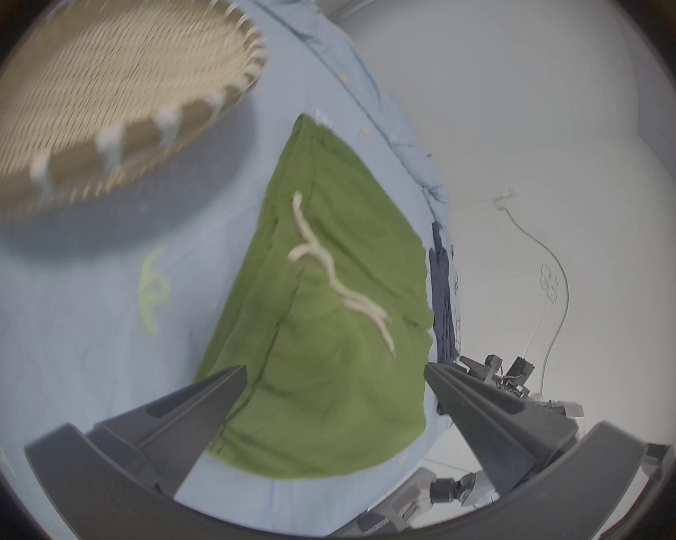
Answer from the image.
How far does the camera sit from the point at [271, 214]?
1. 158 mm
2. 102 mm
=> 1.
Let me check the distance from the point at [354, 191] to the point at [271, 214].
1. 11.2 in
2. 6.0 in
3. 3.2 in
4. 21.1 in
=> 2.
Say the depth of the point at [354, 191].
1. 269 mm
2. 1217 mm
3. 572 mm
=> 1.
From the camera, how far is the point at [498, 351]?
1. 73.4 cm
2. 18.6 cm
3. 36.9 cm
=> 1.
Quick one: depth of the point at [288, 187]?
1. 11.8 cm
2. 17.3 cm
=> 2.
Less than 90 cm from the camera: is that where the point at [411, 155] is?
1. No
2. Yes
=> 2.
